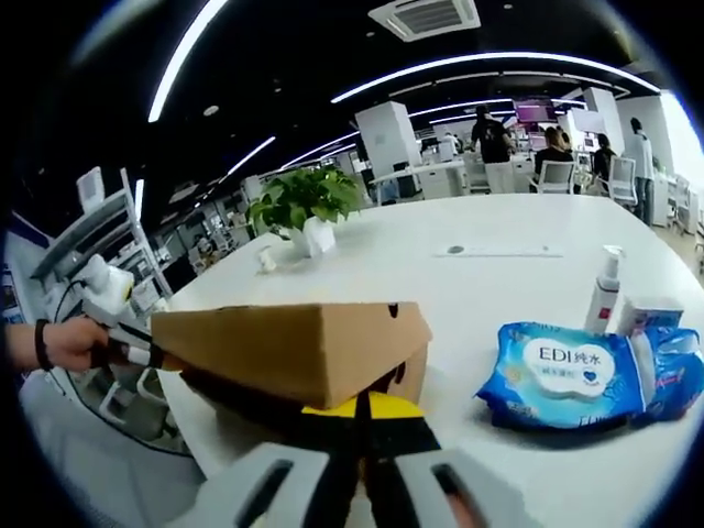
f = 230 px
Guess how far pixel (x=499, y=140) is from the lens.
192 centimeters
I want to know how far the shoe box @ (x=292, y=350) is from the camera.
9 centimeters
Tell me the distance from the camera to pixel (x=339, y=141).
560 centimeters
Please report the distance between the lens and pixel (x=510, y=189).
219 centimeters
Not the pixel distance, the real one: how far is pixel (x=510, y=189) from the shoe box @ (x=292, y=350)?
299 centimeters
How far does pixel (x=318, y=341) lie from the point of view of this shot?
9 centimeters
I'm checking: pixel (x=380, y=114) further than 300 centimeters from the camera?
yes
Report the depth value at pixel (x=186, y=198).
472 centimeters
